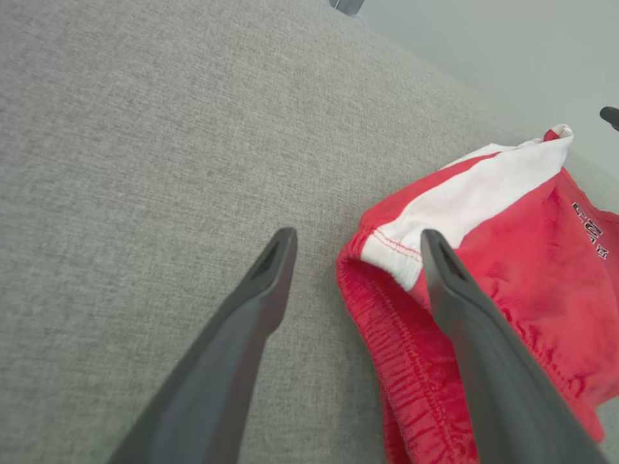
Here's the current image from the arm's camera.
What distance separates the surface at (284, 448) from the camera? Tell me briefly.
From the viewpoint of this photo, the surface at (284, 448) is 11.3 cm away.
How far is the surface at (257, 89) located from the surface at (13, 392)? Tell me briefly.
The estimated distance from the surface at (13, 392) to the surface at (257, 89) is 15.6 cm.
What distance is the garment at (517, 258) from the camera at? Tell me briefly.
From the lens, the garment at (517, 258) is about 18.8 cm away.
